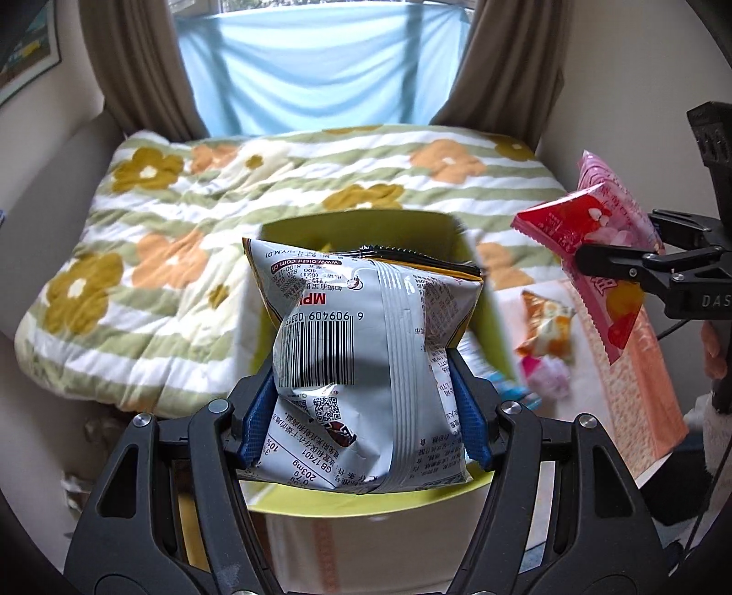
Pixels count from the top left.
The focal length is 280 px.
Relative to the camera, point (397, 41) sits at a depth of 899 mm.
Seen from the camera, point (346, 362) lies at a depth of 84 mm.
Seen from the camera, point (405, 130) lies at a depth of 1009 mm.
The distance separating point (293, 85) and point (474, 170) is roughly 842 mm.
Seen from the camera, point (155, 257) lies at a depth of 618 mm.
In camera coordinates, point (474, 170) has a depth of 898 mm.
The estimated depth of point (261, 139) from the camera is 933 mm.
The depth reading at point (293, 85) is 974 mm.
